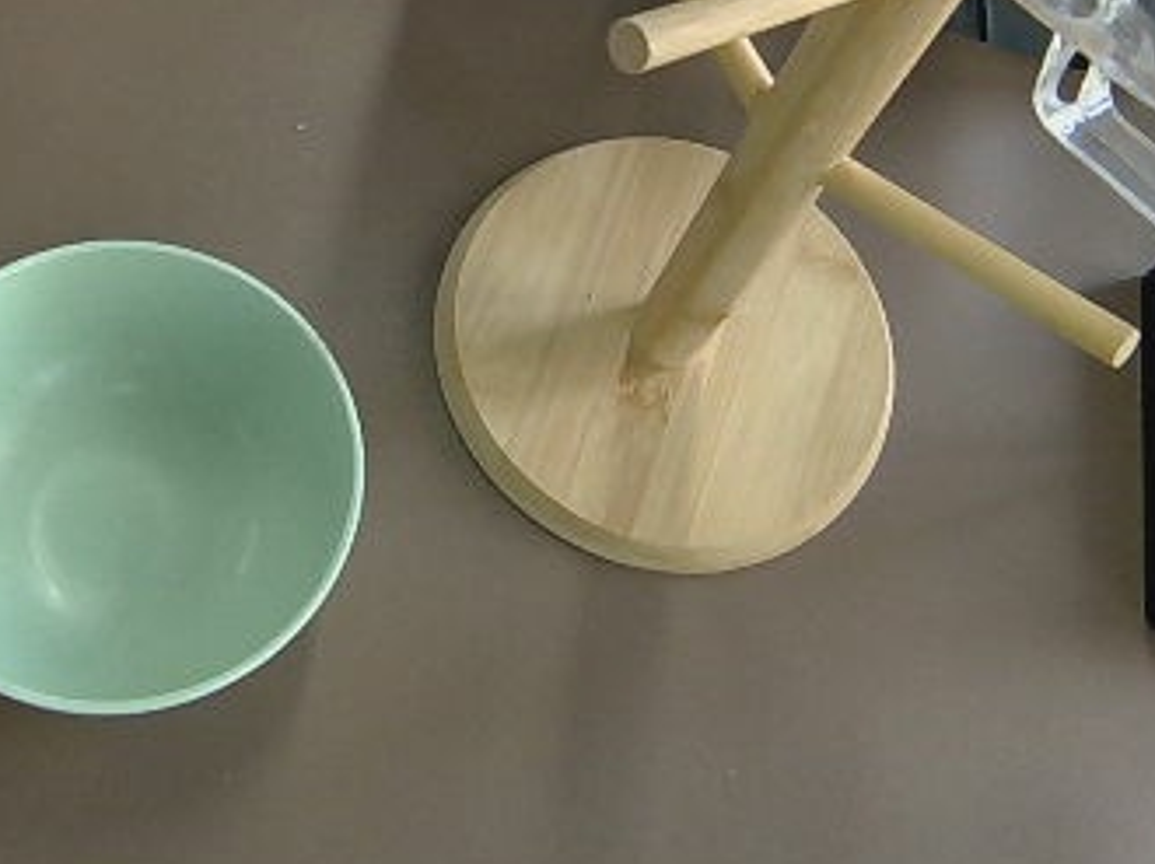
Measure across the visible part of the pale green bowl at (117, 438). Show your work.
Real span ≈ 13.1 cm
Opposite edges: (112, 243), (112, 711)
Span in the image = 711 − 243 = 468 px
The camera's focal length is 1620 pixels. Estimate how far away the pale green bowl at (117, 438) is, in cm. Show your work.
Depth = focal length × real span ÷ span in the image = 1620 × 13.1 ÷ 468 = 45.3 cm
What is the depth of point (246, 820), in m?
0.46
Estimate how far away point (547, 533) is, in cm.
50.1
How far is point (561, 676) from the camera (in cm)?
48.2
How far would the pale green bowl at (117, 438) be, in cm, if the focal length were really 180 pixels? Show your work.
Depth = focal length × real span ÷ span in the image = 180 × 13.1 ÷ 468 = 5.0 cm
